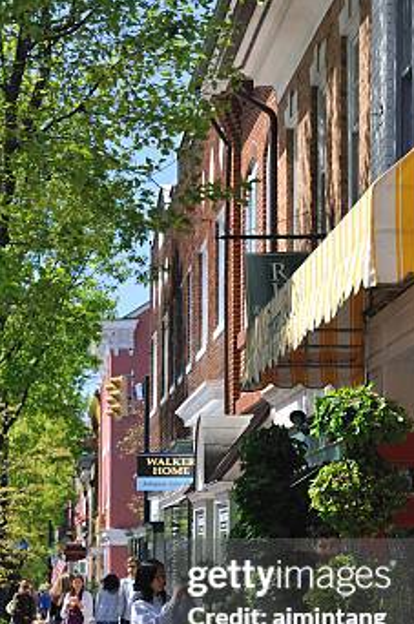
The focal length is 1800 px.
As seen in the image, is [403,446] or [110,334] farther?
[110,334]

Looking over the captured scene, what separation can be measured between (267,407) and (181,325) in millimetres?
15300

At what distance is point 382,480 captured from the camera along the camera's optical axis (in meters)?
11.0

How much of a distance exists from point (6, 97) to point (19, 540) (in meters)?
22.6

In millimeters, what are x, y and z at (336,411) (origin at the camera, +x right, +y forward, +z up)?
(800, 11076, -613)

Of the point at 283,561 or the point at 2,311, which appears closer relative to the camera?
the point at 283,561

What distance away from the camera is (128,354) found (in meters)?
77.6

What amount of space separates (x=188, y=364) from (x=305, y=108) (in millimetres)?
15934

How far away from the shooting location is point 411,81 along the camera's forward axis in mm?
14495

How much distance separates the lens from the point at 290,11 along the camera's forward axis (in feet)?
62.2

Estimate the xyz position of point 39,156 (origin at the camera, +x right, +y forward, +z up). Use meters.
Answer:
(-1.51, 16.34, 1.40)

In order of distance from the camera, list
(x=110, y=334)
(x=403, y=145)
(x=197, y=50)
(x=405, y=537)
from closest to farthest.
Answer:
(x=405, y=537) → (x=403, y=145) → (x=197, y=50) → (x=110, y=334)

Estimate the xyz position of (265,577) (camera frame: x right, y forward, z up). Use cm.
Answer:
(40, 1232, -183)

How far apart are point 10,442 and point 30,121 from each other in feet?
92.5

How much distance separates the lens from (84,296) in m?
44.9

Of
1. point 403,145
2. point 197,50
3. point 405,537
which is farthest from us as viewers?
point 197,50

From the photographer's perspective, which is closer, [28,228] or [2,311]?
[28,228]

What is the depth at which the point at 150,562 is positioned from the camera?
14803 millimetres

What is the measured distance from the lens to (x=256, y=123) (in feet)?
81.7

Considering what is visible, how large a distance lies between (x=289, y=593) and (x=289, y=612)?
281 mm

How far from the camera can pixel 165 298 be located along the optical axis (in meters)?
42.3

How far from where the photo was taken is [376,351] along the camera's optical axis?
1483 cm

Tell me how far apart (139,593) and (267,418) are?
828cm
